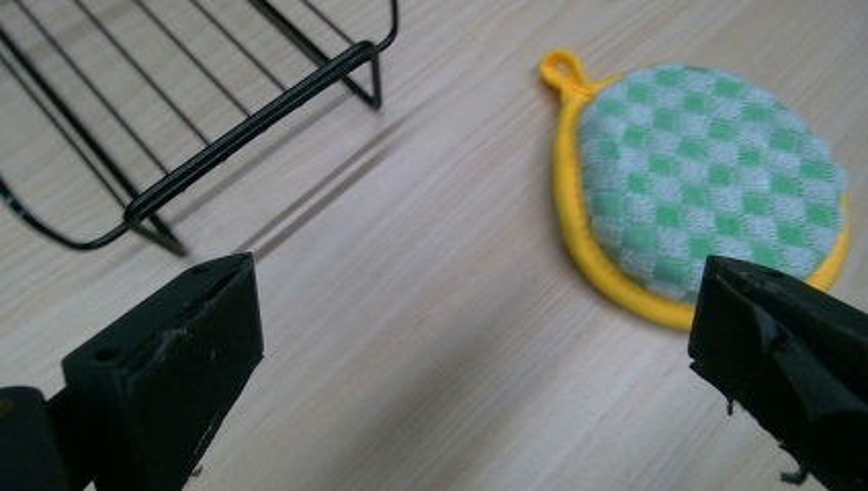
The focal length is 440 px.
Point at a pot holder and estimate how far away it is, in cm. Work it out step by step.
Location: (707, 185)
Opposite edges: (556, 197), (836, 165)
Size in pixels = sqrt((836 - 556)**2 + (197 - 165)**2) = 282 px
Actual size ~ 11.0 cm
Depth = focal length * actual size / size in pixels = 440 * 11.0 / 282 = 17.2 cm
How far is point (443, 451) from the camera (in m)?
0.159
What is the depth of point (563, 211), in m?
0.178
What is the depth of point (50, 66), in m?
0.209
